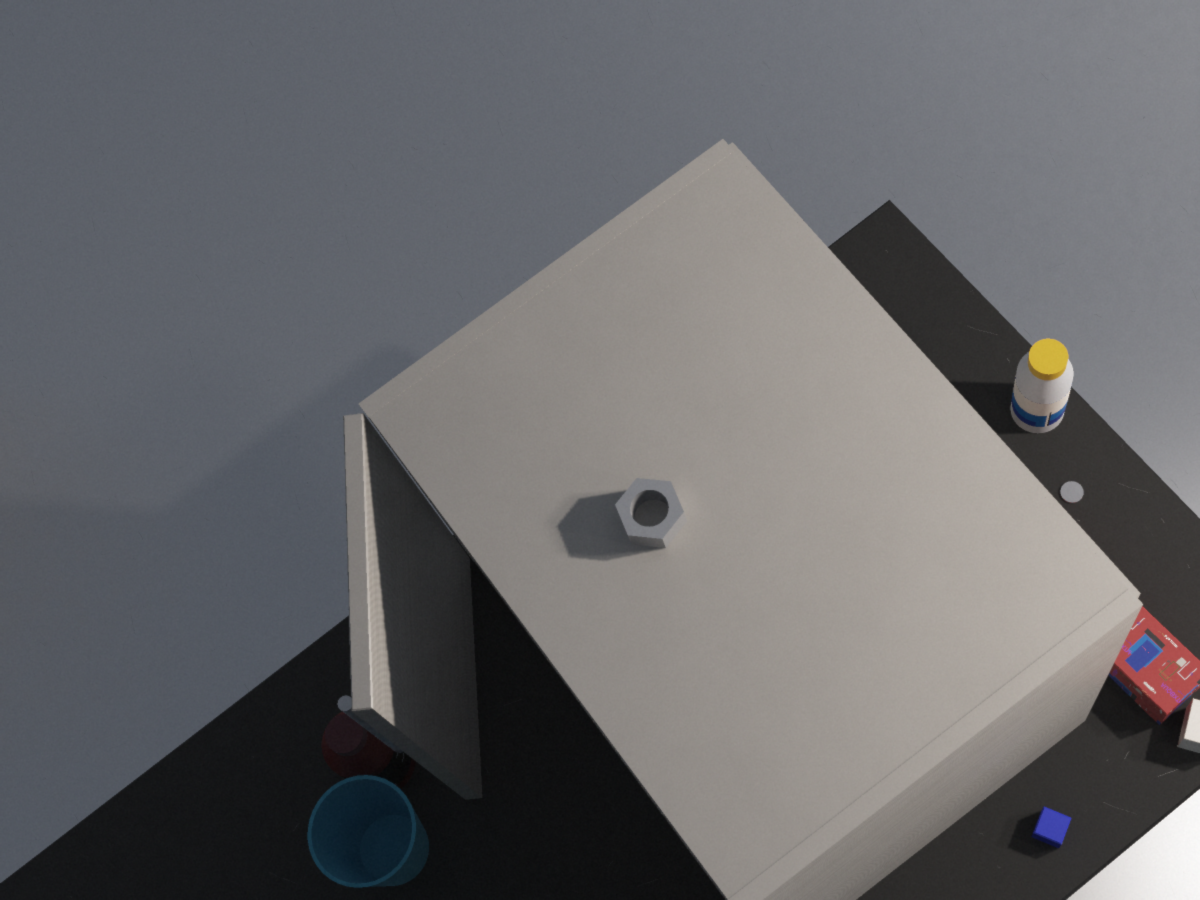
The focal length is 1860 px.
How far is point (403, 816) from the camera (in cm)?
150.7
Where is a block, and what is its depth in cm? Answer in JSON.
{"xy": [1051, 827], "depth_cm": 141.5}
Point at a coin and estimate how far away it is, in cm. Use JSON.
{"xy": [1071, 492], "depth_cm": 152.1}
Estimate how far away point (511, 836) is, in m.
1.493
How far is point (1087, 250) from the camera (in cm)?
232.7
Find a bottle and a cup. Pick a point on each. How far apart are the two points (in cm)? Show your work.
Bottle: pixel (1042, 387), depth ~ 146.3 cm
Cup: pixel (367, 834), depth ~ 150.6 cm
Difference across the image ~ 64.5 cm
Depth difference = 150.6 - 146.3 = 4.3 cm
Total distance = sqrt(difference across the image**2 + depth difference**2) = sqrt(64.5**2 + 4.3**2) = 64.6 cm
